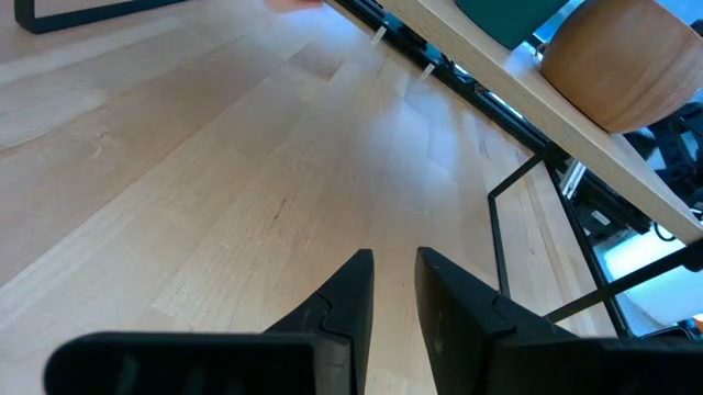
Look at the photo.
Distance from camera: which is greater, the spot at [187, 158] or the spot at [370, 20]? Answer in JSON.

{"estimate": "spot at [370, 20]"}

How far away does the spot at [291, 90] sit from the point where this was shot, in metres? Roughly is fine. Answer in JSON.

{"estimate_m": 0.34}

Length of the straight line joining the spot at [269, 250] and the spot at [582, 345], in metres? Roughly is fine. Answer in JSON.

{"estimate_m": 0.19}

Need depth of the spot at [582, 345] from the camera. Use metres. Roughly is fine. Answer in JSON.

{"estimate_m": 0.03}

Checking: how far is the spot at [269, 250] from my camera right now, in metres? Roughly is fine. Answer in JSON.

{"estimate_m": 0.21}

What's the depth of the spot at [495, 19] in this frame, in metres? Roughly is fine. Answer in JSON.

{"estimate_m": 0.23}

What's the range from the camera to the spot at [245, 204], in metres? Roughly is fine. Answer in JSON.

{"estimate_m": 0.22}

